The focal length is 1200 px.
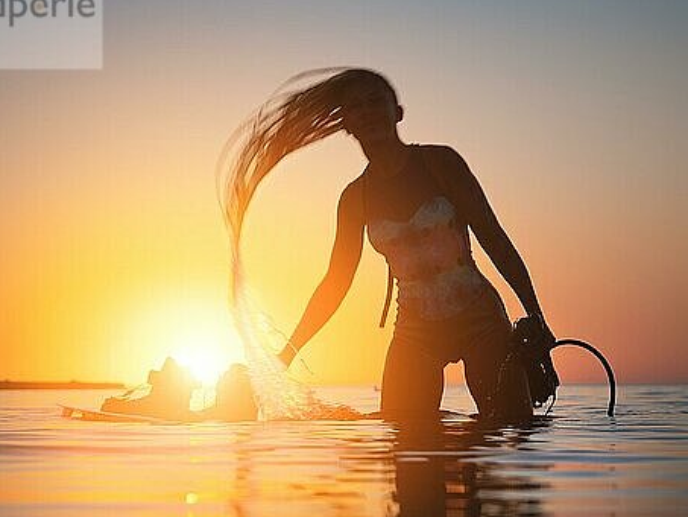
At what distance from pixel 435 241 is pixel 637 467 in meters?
3.55

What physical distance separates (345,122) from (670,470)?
459cm

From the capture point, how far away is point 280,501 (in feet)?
14.8

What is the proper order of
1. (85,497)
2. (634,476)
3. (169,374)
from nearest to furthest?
(85,497) → (634,476) → (169,374)

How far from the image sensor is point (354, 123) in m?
9.61

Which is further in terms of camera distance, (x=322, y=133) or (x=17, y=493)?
(x=322, y=133)

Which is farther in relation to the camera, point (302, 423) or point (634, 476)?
point (302, 423)

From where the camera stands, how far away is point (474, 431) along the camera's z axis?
28.8 feet

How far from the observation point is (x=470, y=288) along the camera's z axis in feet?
31.1

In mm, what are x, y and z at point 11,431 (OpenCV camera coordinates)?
(-3023, 1567, 10852)

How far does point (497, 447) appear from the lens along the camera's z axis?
7205mm

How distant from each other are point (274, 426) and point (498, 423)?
2.06 metres

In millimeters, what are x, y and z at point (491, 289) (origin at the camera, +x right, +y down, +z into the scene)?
(1178, 249, 9600)

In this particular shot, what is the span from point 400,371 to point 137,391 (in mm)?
3532

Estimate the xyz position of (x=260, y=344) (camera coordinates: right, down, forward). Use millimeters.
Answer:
(-716, 736, 10264)

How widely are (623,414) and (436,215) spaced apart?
20.7 ft

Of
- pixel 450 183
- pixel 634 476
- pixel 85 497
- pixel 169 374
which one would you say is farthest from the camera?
pixel 169 374

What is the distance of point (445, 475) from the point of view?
17.8 feet

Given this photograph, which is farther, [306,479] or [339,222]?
[339,222]

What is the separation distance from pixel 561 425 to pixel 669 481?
5026 millimetres

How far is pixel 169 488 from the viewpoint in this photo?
16.6 ft

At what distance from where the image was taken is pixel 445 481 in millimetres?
5164

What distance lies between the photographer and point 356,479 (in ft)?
17.4
